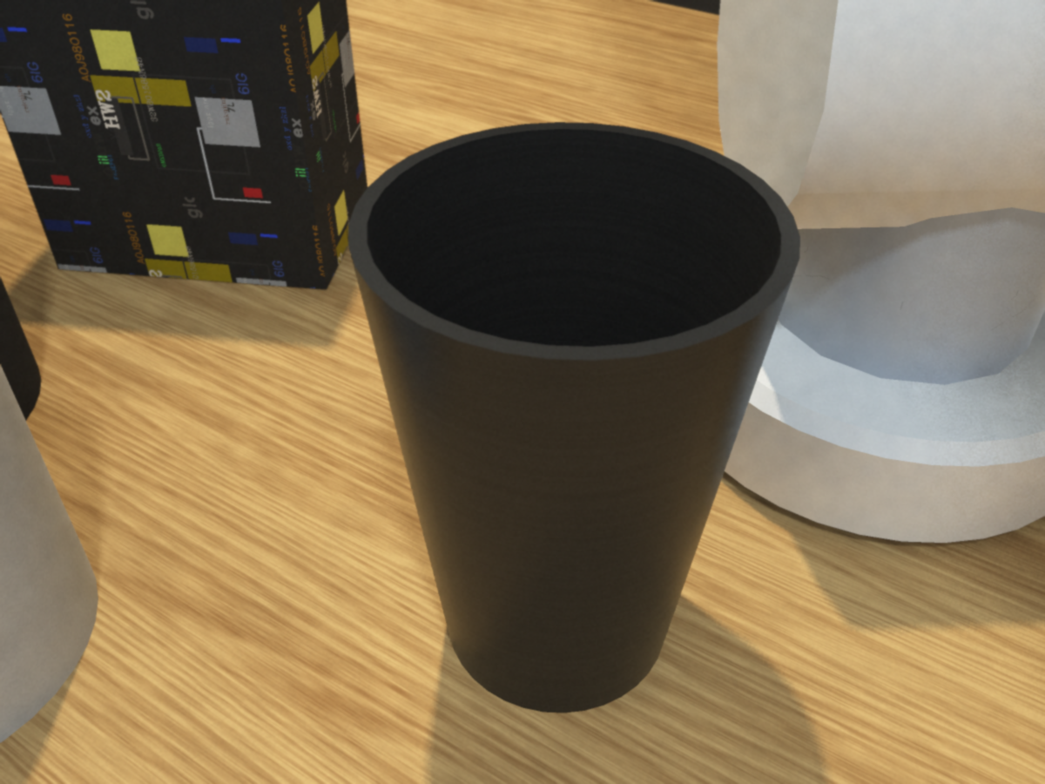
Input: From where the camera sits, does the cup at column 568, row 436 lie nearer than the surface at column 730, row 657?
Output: Yes
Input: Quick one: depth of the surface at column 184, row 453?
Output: About 271 mm.
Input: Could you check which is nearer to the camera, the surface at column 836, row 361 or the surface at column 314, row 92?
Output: The surface at column 836, row 361.
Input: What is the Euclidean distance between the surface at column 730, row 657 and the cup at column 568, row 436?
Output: I get 103 mm.
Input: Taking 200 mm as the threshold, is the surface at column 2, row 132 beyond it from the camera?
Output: Yes
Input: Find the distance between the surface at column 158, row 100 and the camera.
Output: Roughly 293 mm.
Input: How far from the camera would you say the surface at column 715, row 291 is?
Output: Somewhere near 185 mm.
